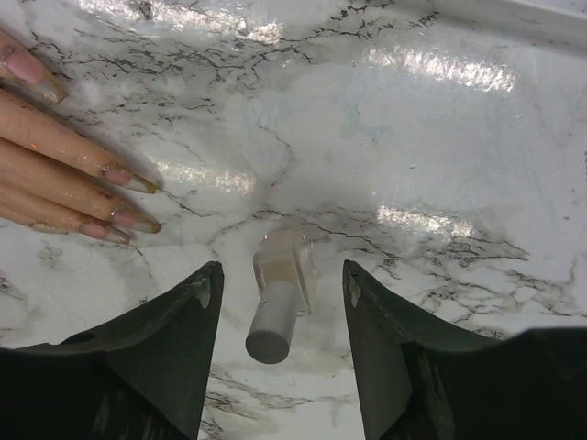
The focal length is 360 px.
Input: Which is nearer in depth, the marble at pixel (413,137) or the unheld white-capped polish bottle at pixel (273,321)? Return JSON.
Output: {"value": "unheld white-capped polish bottle"}
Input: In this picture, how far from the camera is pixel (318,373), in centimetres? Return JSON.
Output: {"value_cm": 21.4}
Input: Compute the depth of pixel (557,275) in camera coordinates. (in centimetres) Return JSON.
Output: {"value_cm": 17.7}
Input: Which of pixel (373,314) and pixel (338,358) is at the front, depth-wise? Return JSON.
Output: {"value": "pixel (373,314)"}
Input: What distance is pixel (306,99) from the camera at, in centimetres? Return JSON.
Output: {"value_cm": 15.8}
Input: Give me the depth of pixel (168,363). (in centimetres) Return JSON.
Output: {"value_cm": 8.9}
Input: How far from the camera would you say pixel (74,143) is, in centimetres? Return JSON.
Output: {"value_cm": 15.6}
